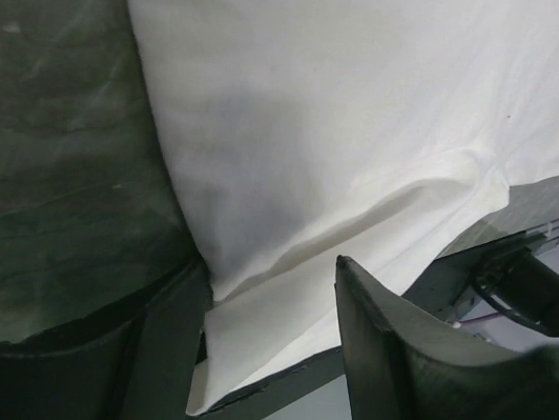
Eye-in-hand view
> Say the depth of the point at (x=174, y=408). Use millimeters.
approximately 104 mm
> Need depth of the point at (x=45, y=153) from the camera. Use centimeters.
approximately 9.3 cm
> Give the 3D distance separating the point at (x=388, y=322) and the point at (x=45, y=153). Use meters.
approximately 0.084 m
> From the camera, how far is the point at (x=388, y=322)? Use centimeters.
approximately 8.4 cm
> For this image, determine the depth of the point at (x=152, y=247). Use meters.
approximately 0.132 m
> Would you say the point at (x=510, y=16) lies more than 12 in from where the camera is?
no
